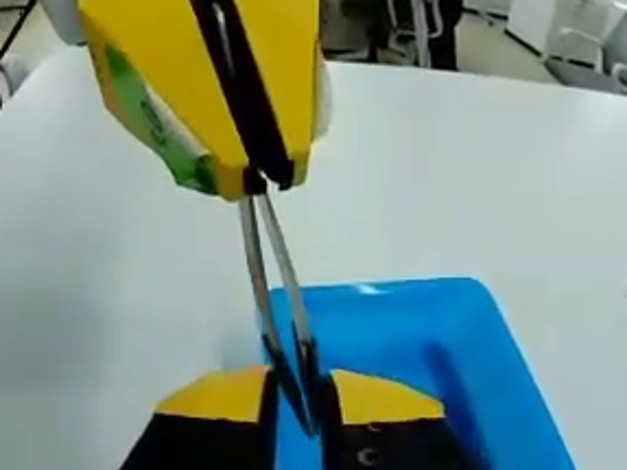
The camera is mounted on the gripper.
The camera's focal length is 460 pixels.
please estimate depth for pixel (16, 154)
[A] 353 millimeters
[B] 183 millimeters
A

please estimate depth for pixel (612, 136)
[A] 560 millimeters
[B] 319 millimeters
A

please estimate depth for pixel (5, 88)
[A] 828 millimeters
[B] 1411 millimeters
A

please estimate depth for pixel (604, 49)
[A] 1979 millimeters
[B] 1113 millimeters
A

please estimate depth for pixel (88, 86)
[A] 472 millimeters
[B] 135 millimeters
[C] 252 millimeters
A

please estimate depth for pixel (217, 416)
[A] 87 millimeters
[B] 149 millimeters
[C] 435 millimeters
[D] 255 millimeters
A

